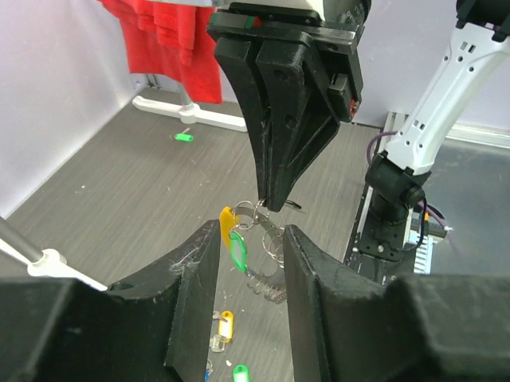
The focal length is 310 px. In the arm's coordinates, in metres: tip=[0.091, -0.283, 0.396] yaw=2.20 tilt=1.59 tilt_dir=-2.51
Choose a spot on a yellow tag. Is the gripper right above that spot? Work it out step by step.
Yellow tag: at (225, 330)
Spot straight below the gripper: (280, 378)
Gap right in the picture: about -0.082 m
Gap up in the picture: about 0.066 m
Picture right, in the arm's axes = (cos(yaw), sin(yaw)) = (cos(2.20), sin(2.20)) = (-0.589, 0.808)
Picture up, in the arm's axes = (-sin(yaw), cos(yaw)) = (-0.808, -0.589)
Move = gap right * picture right + gap up * picture up = -0.082 * (-0.589, 0.808) + 0.066 * (-0.808, -0.589) = (-0.005, -0.105) m
Goal = tip + move = (0.091, -0.283) + (-0.005, -0.105) = (0.086, -0.388) m
Length of the move = sqrt((-0.005)^2 + (-0.105)^2) = 0.105 m
Lined up (within 0.02 m)? 0.105 >= 0.02, so no
